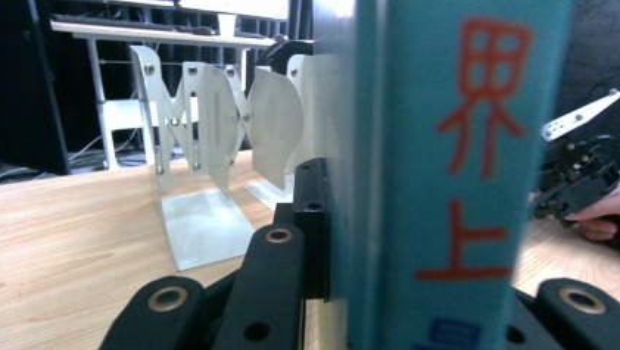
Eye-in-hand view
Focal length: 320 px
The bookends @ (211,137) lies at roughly 0.37 m from the camera.
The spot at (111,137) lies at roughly 1.61 m from the camera.
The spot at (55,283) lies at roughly 0.25 m from the camera.
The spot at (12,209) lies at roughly 0.32 m from the camera.
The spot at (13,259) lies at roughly 0.26 m from the camera.
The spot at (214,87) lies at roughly 0.35 m from the camera.
